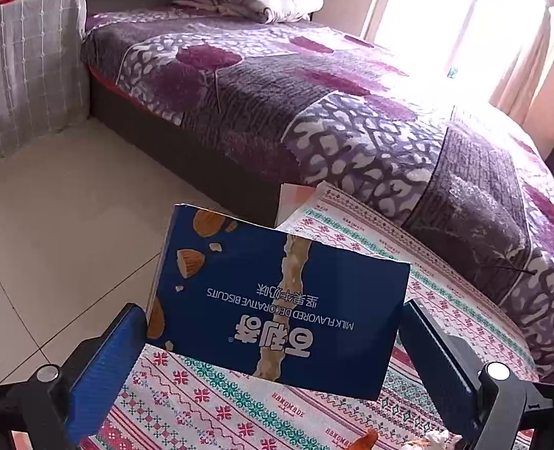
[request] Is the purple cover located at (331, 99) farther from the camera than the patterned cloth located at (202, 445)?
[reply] yes
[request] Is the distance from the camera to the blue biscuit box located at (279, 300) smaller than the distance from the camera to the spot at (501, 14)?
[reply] yes
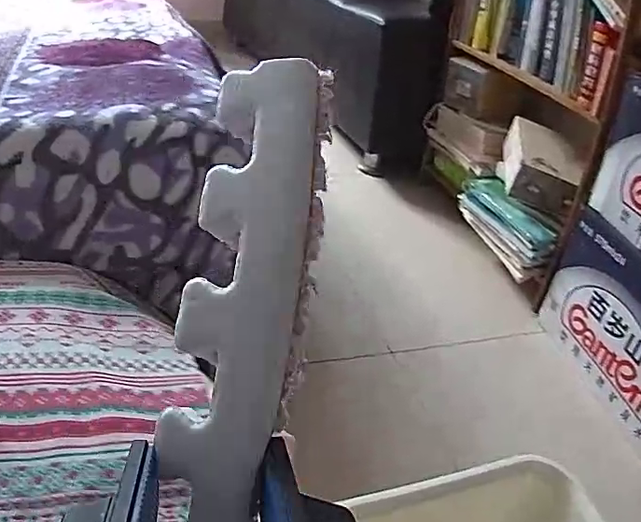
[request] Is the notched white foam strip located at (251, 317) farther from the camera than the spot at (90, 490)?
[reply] no
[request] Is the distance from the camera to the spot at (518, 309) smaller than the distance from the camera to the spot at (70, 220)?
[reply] no
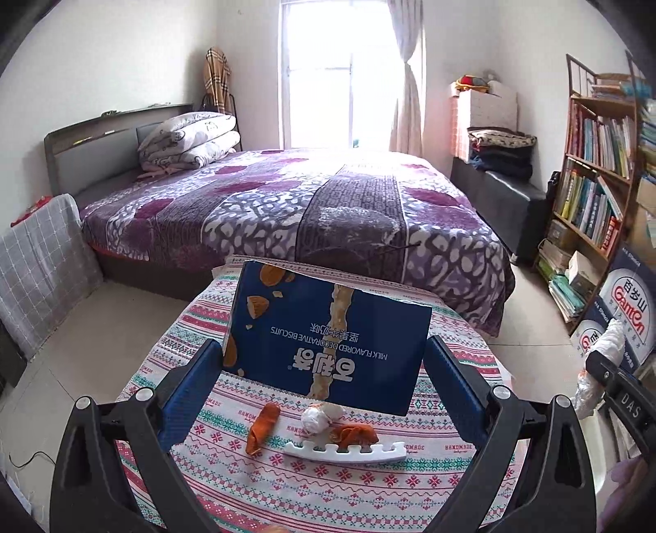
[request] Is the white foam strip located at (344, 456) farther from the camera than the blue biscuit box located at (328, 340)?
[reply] yes
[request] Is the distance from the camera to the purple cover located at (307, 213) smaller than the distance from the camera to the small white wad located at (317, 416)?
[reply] no
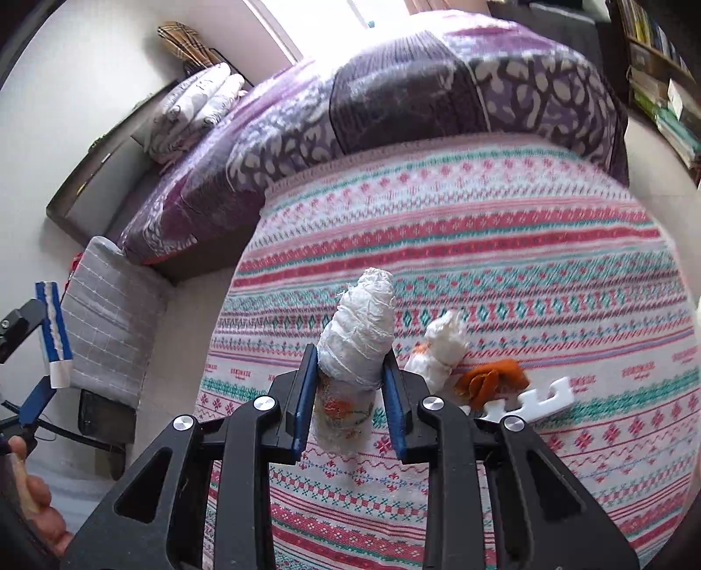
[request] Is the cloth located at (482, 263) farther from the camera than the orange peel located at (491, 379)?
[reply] yes
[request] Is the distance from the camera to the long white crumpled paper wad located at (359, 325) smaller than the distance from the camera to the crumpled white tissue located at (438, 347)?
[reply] yes
